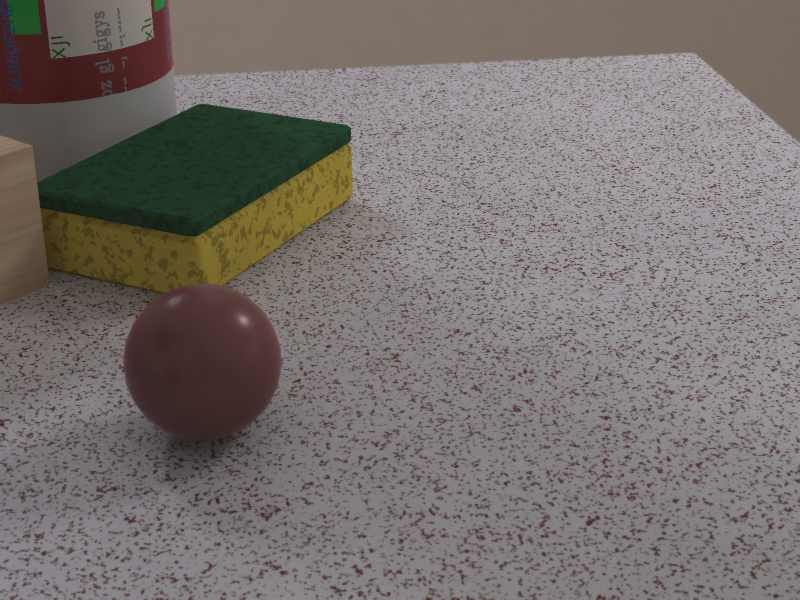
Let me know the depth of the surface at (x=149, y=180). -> 464 mm
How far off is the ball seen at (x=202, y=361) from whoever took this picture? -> 346 mm
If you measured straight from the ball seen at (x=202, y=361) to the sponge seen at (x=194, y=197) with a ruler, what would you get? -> 115 mm
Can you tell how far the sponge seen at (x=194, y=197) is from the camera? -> 449 mm
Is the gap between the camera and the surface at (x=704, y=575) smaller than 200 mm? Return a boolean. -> false
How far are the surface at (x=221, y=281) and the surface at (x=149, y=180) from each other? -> 43 mm
